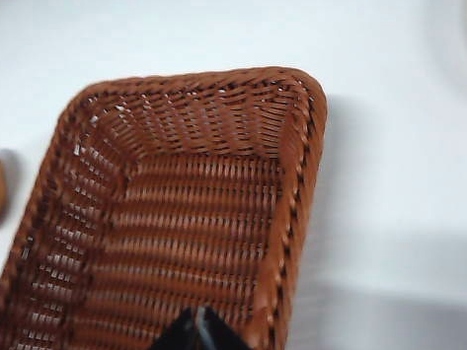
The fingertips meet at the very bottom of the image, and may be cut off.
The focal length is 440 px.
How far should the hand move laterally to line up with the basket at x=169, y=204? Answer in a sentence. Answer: The side-to-side move that centers the gripper on the basket at x=169, y=204 is 0.9in left.
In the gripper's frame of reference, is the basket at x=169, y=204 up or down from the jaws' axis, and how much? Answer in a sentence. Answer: The TCP, moving up or down in the end effector's frame to center on the basket at x=169, y=204, needs to go 1.2in down.
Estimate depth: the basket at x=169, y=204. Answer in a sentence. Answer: In camera coordinates, the basket at x=169, y=204 has a depth of 13.2in.
